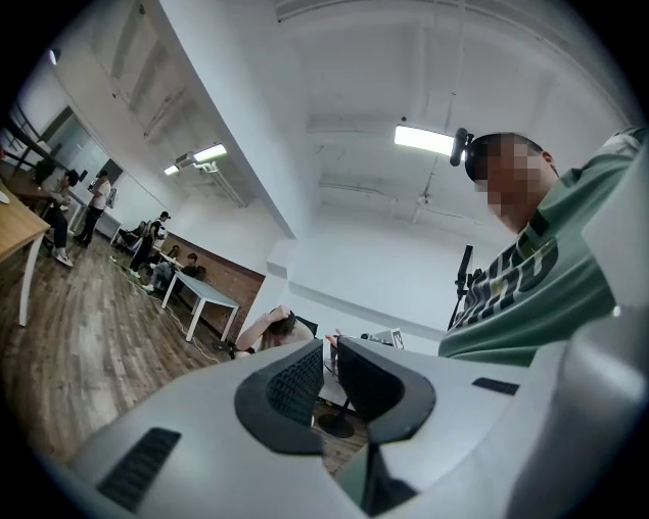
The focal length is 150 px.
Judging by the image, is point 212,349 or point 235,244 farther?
point 235,244

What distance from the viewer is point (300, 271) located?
242.8 cm

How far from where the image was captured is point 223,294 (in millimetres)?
2752

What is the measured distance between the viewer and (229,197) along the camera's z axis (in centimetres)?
376.8

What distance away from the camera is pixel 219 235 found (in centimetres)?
334.7

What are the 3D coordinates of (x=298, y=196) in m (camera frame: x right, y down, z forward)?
(-0.391, -0.962, 2.243)

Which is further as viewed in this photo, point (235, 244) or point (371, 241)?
point (235, 244)

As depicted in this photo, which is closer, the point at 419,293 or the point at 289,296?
the point at 419,293

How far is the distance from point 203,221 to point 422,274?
17.726 feet

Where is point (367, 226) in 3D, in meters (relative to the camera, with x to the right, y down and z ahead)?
(0.725, -0.564, 2.520)

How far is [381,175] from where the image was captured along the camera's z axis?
2142 millimetres

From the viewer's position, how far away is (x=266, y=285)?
7.988ft

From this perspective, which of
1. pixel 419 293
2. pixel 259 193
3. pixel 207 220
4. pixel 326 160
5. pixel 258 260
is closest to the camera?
pixel 259 193

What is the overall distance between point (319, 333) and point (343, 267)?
1038 millimetres

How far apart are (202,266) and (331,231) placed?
317.1 centimetres

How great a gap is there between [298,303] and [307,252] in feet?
2.740

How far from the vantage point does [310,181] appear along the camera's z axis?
2.370m

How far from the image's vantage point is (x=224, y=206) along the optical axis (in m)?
3.771

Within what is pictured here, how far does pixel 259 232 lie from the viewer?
3092mm

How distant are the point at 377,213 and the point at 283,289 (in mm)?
2072

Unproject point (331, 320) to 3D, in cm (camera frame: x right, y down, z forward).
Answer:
(10.1, 86.8, 210.5)

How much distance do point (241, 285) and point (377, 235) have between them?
264.1cm

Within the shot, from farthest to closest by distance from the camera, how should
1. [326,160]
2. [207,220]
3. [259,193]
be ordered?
1. [207,220]
2. [326,160]
3. [259,193]
